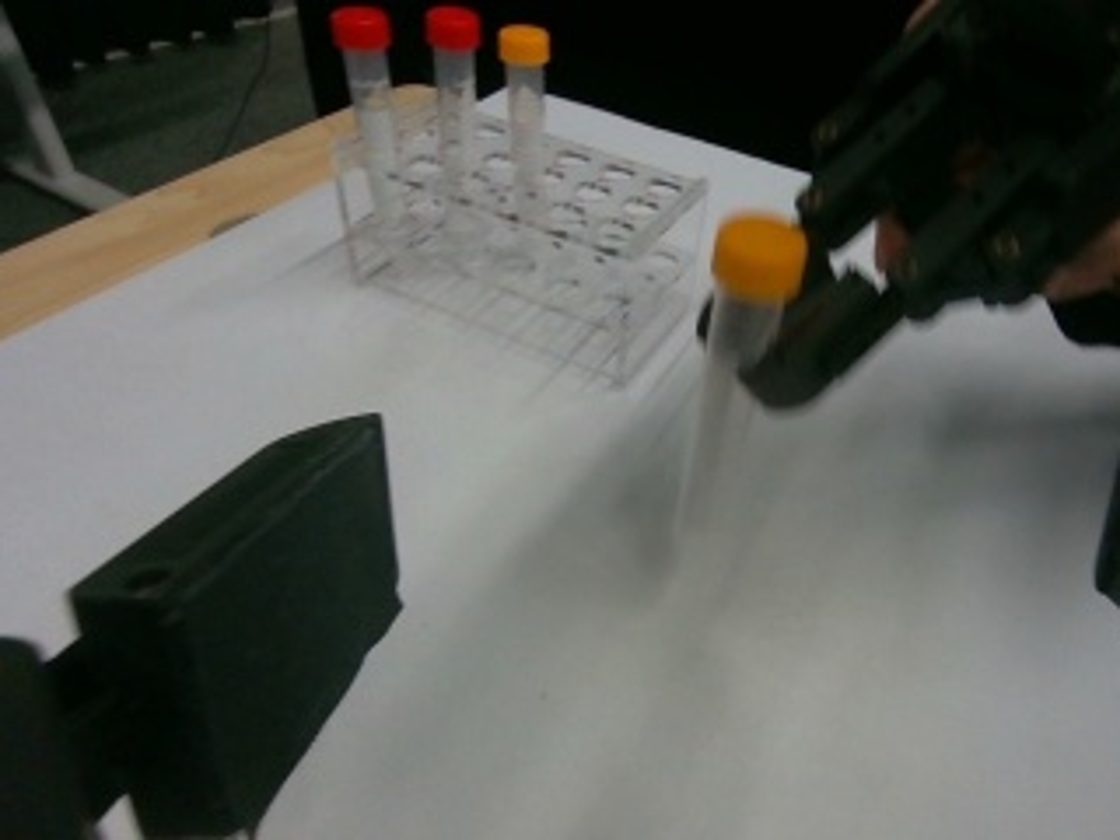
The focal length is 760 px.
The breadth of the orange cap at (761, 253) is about 2.1 cm.
